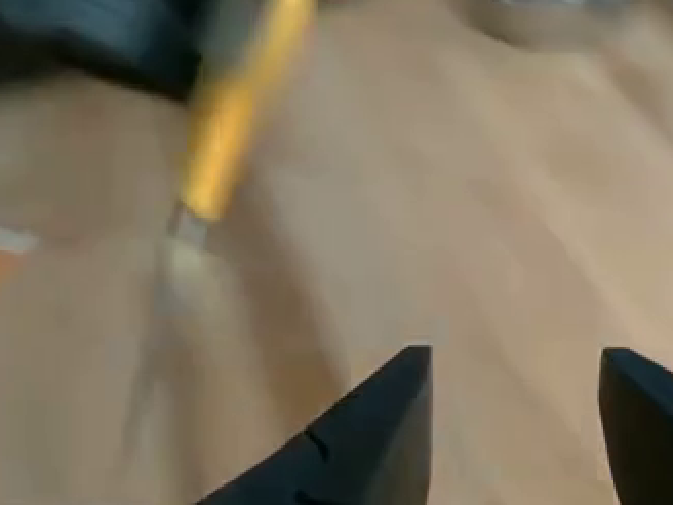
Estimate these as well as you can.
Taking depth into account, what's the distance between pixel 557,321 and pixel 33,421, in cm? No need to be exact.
26 cm.

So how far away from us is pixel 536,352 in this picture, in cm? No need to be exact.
31 cm.

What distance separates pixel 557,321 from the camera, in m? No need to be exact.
0.32 m.

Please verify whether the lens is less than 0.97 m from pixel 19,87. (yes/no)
Yes.

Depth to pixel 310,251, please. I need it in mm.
379 mm.

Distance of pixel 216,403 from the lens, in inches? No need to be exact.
13 in.

